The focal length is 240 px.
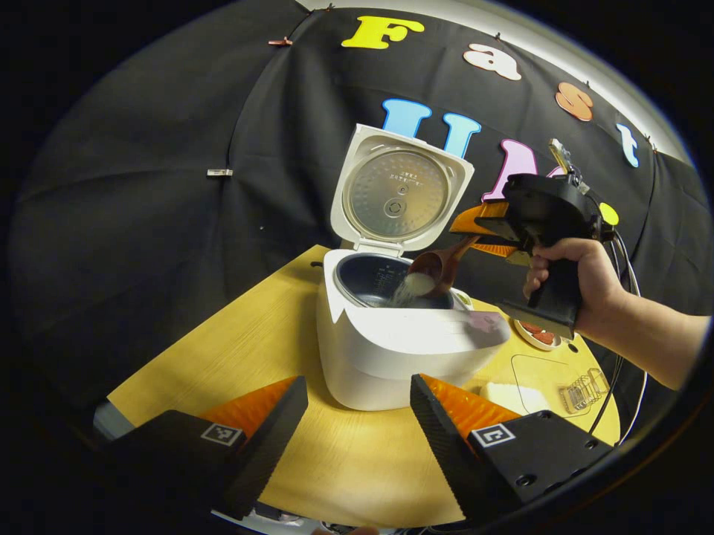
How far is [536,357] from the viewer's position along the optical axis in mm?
493

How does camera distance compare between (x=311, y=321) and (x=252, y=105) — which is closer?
(x=311, y=321)

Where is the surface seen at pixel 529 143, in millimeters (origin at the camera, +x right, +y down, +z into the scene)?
(595, -492, 543)

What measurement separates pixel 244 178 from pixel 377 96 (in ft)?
1.858

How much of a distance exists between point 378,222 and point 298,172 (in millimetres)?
473

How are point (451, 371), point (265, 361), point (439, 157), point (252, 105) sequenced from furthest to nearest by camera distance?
point (252, 105) → point (439, 157) → point (265, 361) → point (451, 371)

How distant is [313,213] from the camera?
0.807 metres

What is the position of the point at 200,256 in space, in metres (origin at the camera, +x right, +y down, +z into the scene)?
(-0.566, -0.048, 0.727)

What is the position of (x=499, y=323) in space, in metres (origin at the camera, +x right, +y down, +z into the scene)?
(0.179, 0.079, 0.253)

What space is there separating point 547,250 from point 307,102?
0.846m

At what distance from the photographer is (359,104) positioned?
623 millimetres

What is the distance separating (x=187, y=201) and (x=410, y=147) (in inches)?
26.45

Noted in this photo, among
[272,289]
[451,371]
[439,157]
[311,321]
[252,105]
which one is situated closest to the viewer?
[451,371]

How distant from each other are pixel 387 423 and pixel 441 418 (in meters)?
0.254

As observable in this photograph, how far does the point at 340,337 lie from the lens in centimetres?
22.6

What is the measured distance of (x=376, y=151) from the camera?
0.345 m

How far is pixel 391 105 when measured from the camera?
0.608 metres

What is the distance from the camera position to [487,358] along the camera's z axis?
0.233 metres

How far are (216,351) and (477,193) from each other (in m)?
0.825

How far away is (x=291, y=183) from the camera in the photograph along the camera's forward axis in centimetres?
75.5

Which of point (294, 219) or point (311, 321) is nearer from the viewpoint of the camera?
point (311, 321)

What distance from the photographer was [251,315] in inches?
15.89

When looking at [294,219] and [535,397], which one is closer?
[535,397]
